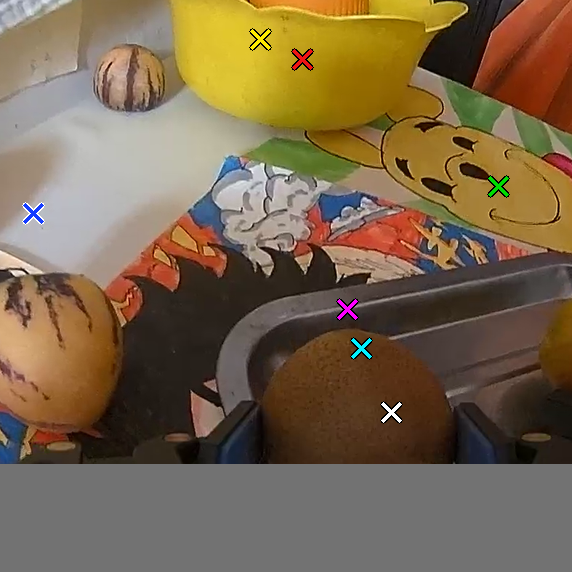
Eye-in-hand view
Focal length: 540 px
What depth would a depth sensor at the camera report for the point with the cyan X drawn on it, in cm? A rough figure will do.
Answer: The distance between the camera and the point with the cyan X drawn on it comes out to 14 cm.
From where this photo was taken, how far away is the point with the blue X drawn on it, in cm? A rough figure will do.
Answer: The distance between the lens and the point with the blue X drawn on it is 26 cm.
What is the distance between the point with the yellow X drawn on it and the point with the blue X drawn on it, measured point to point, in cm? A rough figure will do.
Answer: The point with the blue X drawn on it lies at a distance from the point with the yellow X drawn on it of about 16 cm.
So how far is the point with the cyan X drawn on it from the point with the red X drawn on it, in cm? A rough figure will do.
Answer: The Euclidean distance from the point with the cyan X drawn on it to the point with the red X drawn on it measures 21 cm.
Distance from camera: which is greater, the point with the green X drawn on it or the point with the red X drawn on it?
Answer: Looking at the point with the green X drawn on it and the point with the red X drawn on it, the one further back is the point with the green X drawn on it.
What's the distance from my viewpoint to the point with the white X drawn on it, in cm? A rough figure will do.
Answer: The picture puts the point with the white X drawn on it at a depth of 12 cm.
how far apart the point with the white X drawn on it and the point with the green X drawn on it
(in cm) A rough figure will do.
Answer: The distance of the point with the white X drawn on it from the point with the green X drawn on it is about 28 cm.
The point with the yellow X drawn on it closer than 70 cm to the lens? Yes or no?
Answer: yes
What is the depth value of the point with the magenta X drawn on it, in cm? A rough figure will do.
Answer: The point with the magenta X drawn on it is at a depth of 21 cm.
